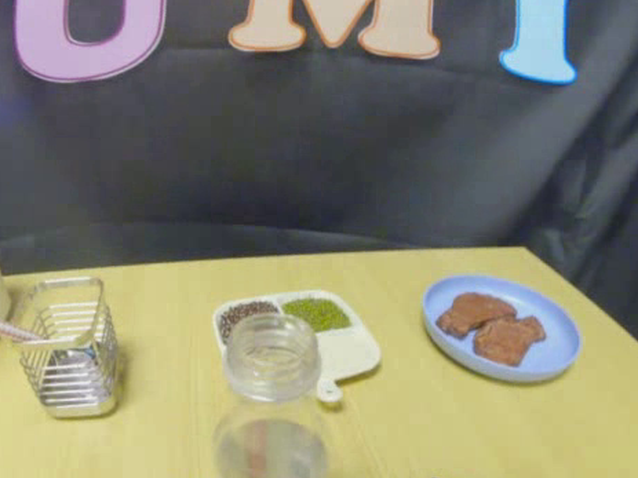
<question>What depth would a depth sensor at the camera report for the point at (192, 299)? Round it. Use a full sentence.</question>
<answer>The camera sees the point at (192, 299) at a depth of 51 cm.</answer>
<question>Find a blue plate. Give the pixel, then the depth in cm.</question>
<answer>(500, 325), 48 cm</answer>
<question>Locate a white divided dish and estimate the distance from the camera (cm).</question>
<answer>(331, 345), 43 cm</answer>
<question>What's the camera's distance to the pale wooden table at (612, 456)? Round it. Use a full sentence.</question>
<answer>Along the camera's viewing axis, the pale wooden table at (612, 456) is 31 cm out.</answer>
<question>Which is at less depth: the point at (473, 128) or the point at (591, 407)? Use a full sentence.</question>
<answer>Measured from the camera, the closer of the point at (473, 128) and the point at (591, 407) is the point at (591, 407).</answer>
